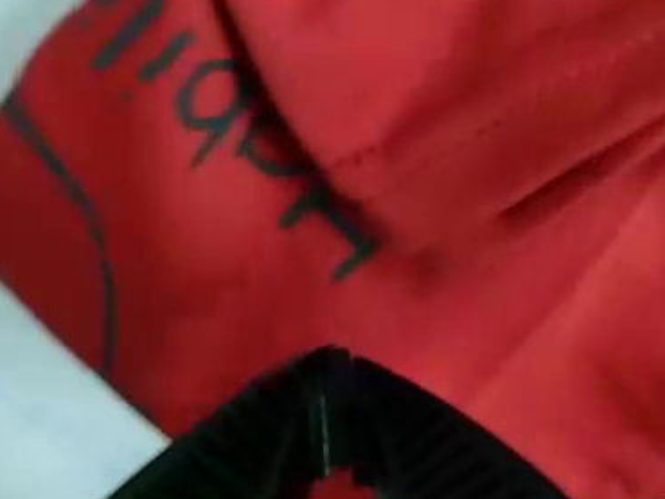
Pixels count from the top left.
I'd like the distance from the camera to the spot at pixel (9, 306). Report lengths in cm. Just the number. 18.9
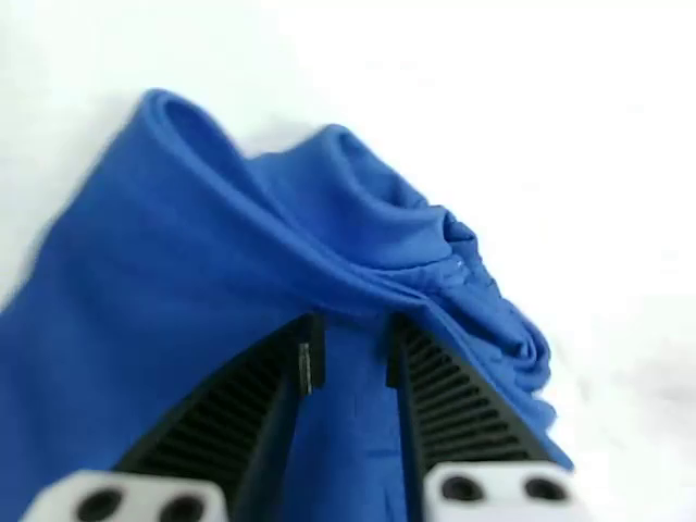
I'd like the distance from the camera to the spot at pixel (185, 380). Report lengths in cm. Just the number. 14.2
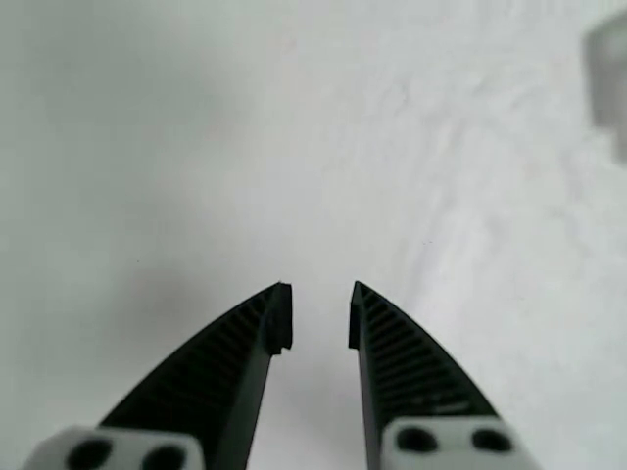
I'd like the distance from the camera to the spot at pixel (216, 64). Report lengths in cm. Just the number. 19.9
